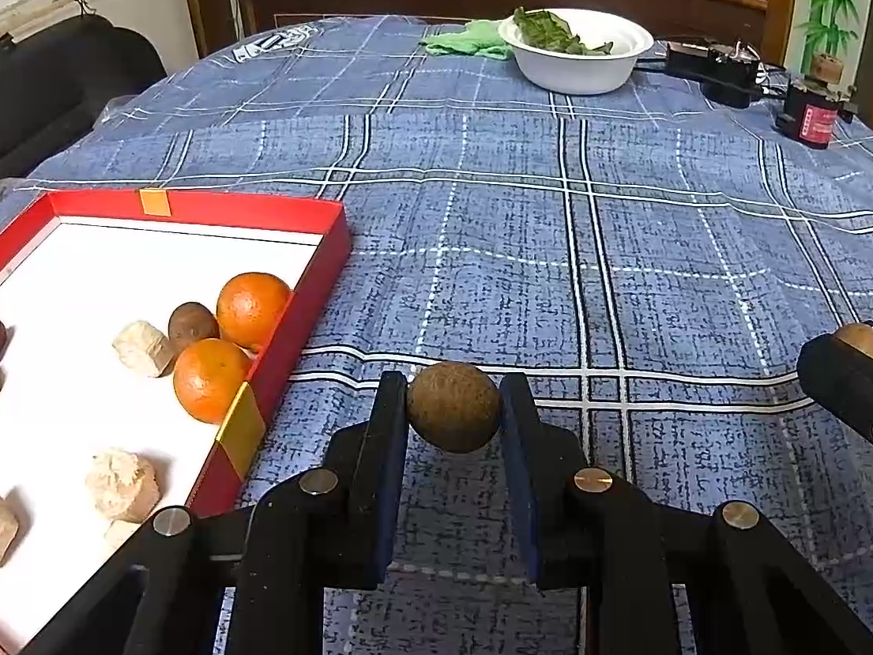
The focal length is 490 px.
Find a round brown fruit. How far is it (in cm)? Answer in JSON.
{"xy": [454, 408], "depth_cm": 10.5}
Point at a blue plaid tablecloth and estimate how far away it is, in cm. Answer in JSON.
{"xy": [678, 242], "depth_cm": 25.2}
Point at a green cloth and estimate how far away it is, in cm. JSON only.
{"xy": [468, 40], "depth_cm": 53.2}
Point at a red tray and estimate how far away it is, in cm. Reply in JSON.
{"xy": [326, 250], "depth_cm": 22.0}
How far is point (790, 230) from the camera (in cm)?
25.6
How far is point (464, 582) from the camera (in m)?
0.126
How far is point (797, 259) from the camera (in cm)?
23.4
